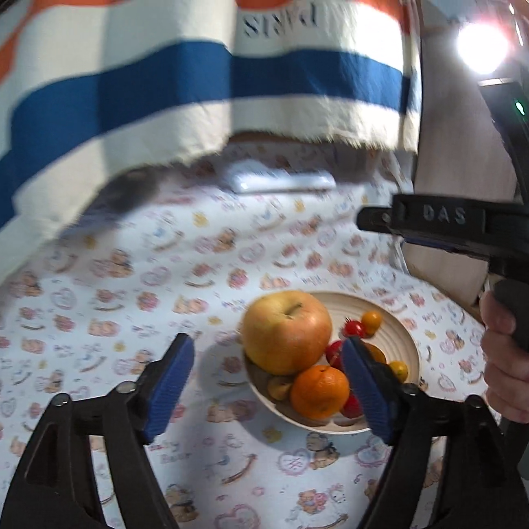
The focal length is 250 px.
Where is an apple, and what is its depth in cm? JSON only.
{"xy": [286, 327], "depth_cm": 20.4}
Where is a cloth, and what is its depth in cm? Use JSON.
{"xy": [214, 61], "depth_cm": 15.9}
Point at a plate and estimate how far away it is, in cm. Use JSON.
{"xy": [392, 338], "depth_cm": 27.2}
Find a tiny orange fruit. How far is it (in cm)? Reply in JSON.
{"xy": [372, 320], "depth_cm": 28.0}
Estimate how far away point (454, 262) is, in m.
0.36
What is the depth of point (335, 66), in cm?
20.0
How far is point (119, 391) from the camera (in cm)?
6.8
